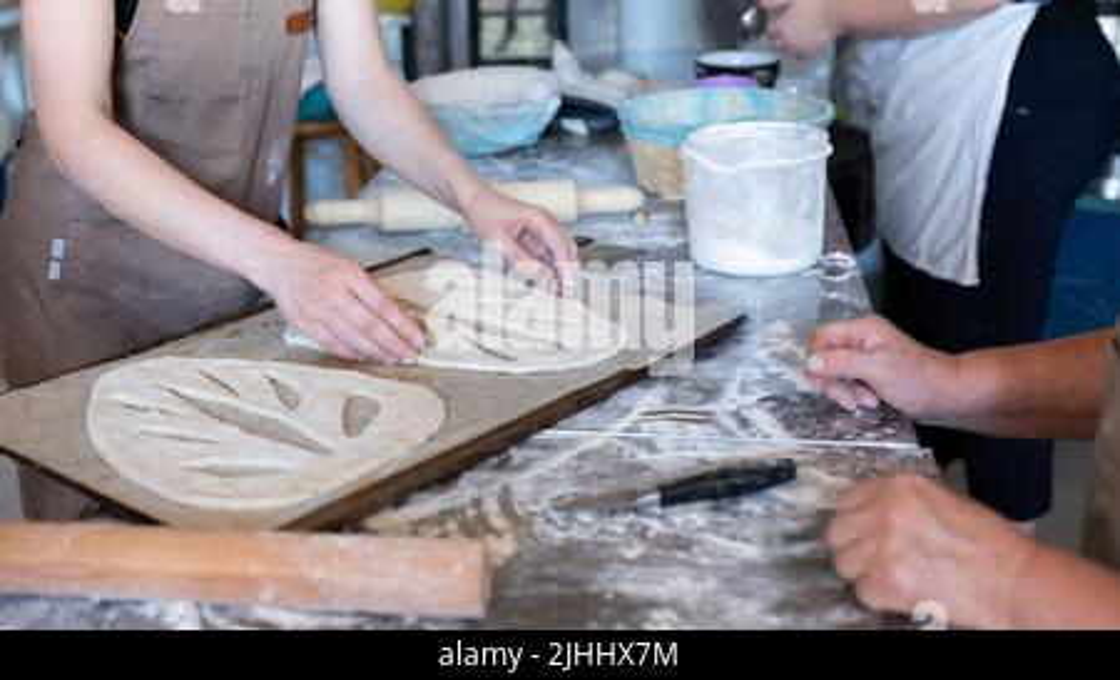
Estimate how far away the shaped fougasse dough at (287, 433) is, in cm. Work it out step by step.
Edge pixels: (84, 417), (438, 431)
Real span across the line of sight: about 32.0 cm
Span in pixels = sqrt((438 - 84)^2 + (431 - 417)^2) = 354 px
Focal length: about 1290 px
Distance from the camera = focal length * real span / span in pixels = 1290 * 32.0 / 354 = 116.6 cm
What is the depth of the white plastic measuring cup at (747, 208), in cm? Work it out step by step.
Edge pixels: (756, 120), (756, 277)
Real span across the line of sight: about 19.4 cm
Span in pixels = 277 - 120 = 157 px
Distance from the camera = focal length * real span / span in pixels = 1290 * 19.4 / 157 = 159.4 cm
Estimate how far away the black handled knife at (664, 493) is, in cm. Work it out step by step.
Edge pixels: (559, 510), (797, 466)
Real span across the line of sight: about 19.9 cm
Span in pixels = sqrt((797 - 559)^2 + (510 - 466)^2) = 242 px
Distance from the camera = focal length * real span / span in pixels = 1290 * 19.9 / 242 = 106.1 cm
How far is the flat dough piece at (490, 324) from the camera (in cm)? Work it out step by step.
Edge pixels: (409, 311), (628, 333)
Real span across the line of sight: about 24.1 cm
Span in pixels = sqrt((628 - 409)^2 + (333 - 311)^2) = 220 px
Distance from the camera = focal length * real span / span in pixels = 1290 * 24.1 / 220 = 141.3 cm
